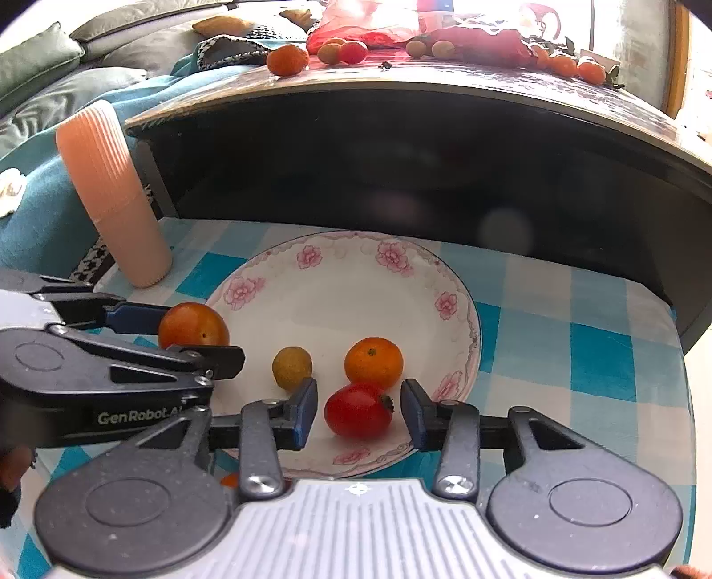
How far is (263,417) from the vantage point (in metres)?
0.087

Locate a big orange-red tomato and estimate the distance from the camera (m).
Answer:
(193, 324), 0.163 m

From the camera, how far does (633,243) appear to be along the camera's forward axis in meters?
0.192

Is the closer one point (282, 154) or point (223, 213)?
point (282, 154)

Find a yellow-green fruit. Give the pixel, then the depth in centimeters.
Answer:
[292, 365], 18.6 centimeters

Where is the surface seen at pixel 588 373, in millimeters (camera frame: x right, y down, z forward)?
(157, 43, 183)

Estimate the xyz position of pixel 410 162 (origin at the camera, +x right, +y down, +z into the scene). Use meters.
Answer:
(0.038, -0.107, 0.222)

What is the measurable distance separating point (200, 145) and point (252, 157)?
0.065m

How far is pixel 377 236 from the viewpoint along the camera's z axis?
0.817 feet

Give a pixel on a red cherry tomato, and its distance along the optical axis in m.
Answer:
(358, 409), 0.157 m

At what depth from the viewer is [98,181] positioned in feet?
0.645

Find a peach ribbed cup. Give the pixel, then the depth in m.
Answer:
[116,196], 0.216 m

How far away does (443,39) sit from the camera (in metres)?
0.291

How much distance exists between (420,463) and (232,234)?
28.5 cm

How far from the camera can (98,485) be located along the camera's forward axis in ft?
0.145

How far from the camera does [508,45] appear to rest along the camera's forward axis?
0.255m

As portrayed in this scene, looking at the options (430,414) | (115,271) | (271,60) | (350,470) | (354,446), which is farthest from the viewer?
(115,271)

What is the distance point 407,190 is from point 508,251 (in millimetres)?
97

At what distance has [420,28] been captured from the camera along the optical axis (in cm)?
42.5

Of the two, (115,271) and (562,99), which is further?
(115,271)

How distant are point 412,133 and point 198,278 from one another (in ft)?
0.753
